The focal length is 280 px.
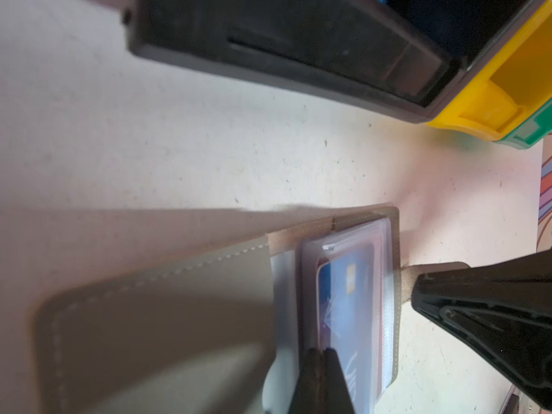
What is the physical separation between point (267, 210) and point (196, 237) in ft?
0.09

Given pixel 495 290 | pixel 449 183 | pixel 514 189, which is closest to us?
pixel 495 290

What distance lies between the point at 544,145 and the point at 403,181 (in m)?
0.64

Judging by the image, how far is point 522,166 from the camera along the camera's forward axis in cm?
38.4

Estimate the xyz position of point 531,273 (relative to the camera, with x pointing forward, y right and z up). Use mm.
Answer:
(106, 111, -27)

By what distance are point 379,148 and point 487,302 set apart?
0.277ft

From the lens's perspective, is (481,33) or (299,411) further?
(481,33)

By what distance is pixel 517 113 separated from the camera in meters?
0.17

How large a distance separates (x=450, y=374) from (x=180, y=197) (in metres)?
0.29

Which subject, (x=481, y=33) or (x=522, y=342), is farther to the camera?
(x=522, y=342)

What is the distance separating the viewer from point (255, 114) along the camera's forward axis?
0.10 meters

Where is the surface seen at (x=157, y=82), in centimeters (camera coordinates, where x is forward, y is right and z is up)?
(8.1, -3.1, 3.1)

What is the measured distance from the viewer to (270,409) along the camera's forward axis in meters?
0.10

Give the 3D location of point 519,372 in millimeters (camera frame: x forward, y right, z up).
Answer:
(114, 114, -73)

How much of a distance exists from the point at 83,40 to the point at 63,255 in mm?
47

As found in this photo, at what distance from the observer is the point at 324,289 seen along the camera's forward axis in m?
0.10

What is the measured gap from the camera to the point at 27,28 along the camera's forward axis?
0.07 m

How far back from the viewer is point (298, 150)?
111mm

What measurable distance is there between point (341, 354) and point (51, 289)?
94mm

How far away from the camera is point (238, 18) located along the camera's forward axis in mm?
57

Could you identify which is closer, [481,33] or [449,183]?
[481,33]

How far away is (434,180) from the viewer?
193mm

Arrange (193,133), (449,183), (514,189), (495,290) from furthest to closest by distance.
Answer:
(514,189), (449,183), (495,290), (193,133)
